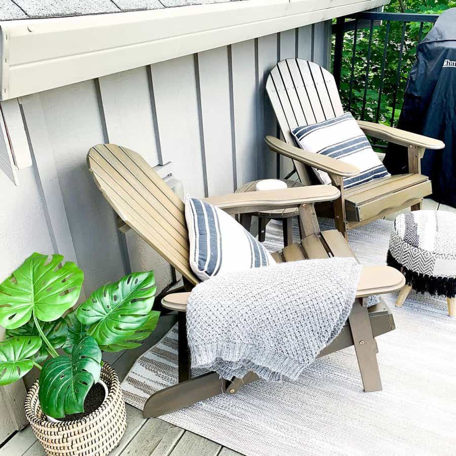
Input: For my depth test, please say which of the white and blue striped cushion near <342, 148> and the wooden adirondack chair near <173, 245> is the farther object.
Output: I think the white and blue striped cushion.
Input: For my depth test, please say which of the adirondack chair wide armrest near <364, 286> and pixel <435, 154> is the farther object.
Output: I think pixel <435, 154>.
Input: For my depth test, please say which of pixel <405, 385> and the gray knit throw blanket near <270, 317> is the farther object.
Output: I think pixel <405, 385>.
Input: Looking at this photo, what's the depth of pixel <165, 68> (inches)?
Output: It's 88.5 in away.
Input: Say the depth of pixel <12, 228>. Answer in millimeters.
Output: 1849 mm, roughly.
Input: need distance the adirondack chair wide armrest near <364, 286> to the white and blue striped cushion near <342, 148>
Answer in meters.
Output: Estimated: 1.155 m.
